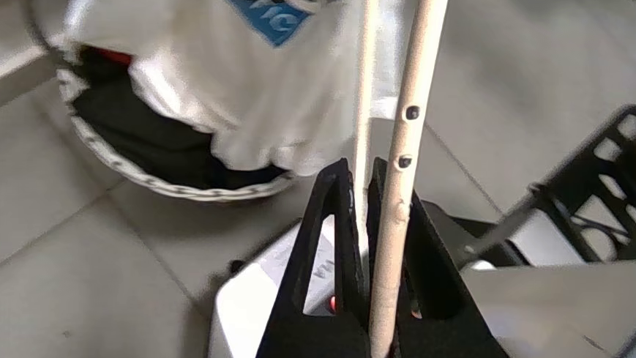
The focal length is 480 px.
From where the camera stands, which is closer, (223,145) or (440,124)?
(223,145)

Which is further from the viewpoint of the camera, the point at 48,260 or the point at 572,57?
the point at 572,57

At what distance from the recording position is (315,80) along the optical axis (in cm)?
43.4

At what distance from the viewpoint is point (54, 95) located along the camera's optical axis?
0.88 meters

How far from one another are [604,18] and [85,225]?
4.336ft

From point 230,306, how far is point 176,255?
28.3 cm

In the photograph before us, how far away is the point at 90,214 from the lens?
0.85 m

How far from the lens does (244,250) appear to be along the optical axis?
2.944ft

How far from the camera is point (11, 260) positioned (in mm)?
801

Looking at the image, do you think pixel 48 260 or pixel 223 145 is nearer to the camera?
pixel 223 145

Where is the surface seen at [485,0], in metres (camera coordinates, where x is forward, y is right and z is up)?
(1.160, 0.405, 0.430)

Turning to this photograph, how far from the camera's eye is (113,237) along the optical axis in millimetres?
847

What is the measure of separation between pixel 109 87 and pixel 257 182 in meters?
0.21

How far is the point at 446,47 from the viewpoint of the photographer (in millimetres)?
1107

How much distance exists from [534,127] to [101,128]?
3.085 ft

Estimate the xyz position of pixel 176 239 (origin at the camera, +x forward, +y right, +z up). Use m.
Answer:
(0.871, -0.258, -0.111)

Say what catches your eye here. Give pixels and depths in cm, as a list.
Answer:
- laundry basket (171, 178): 58.8 cm

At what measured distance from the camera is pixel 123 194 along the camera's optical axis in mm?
868
